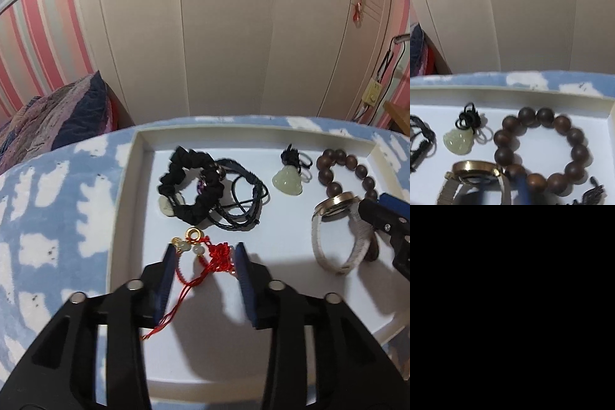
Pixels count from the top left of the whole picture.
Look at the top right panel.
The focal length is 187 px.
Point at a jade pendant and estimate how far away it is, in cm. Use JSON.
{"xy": [457, 140], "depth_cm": 18.9}
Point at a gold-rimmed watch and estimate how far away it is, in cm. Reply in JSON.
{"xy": [475, 173], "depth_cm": 13.9}
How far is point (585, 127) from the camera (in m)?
0.19
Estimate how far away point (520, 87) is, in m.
0.24
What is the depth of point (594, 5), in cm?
65.5
